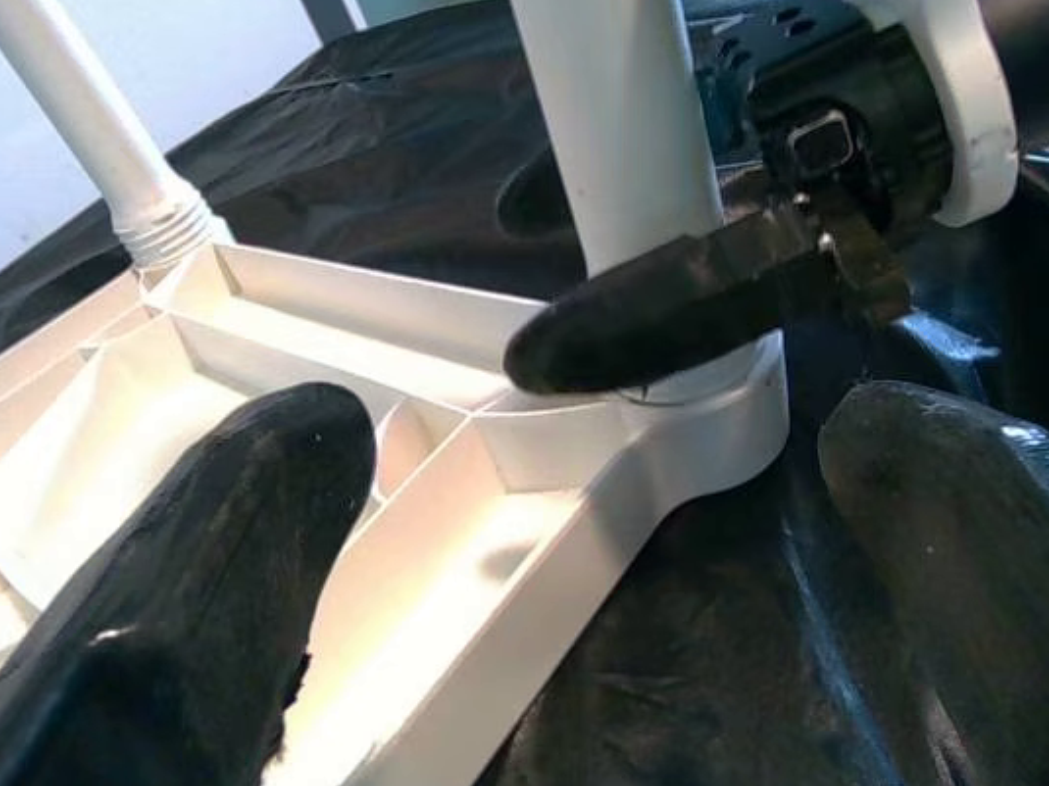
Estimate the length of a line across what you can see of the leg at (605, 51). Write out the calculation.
Real size ≈ 3.3 cm
Endpoints: (532, 73), (685, 29)
Size in pixels = √((685 - 532)² + (73 - 29)²) = 159 px
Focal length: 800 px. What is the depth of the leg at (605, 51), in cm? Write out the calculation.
Depth = focal length · real size / size in pixels = 800 · 3.3 / 159 = 16.6 cm
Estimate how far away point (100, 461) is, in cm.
32.0
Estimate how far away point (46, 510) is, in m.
0.301
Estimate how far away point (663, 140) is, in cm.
17.1
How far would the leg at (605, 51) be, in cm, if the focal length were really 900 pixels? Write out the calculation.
Depth = focal length · real size / size in pixels = 900 · 3.3 / 159 = 18.7 cm
